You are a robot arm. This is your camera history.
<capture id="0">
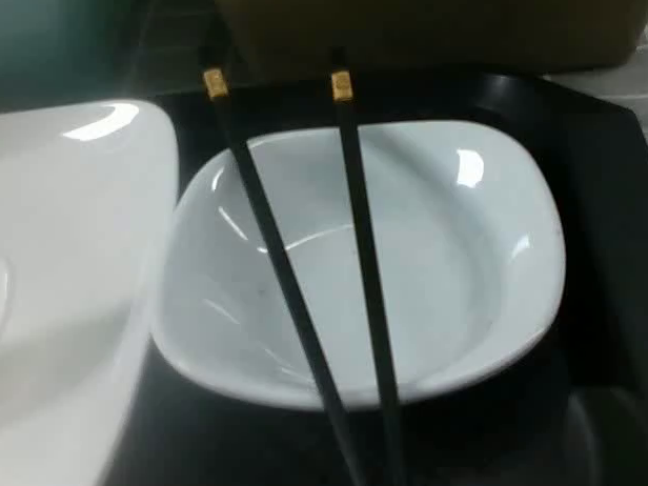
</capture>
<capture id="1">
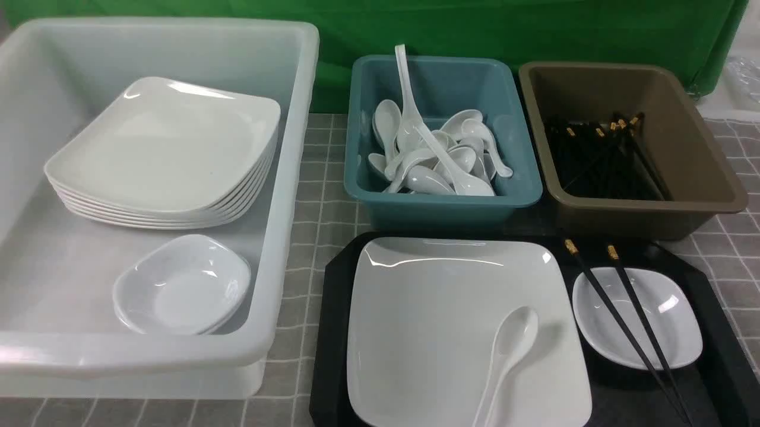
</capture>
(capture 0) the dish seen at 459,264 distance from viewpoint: 12.5 inches
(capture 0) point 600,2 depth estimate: 14.6 inches
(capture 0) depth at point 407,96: 15.5 inches
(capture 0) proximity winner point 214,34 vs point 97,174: Point 97,174
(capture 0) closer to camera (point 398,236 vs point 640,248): Point 640,248
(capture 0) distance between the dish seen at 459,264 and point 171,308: 3.7 inches
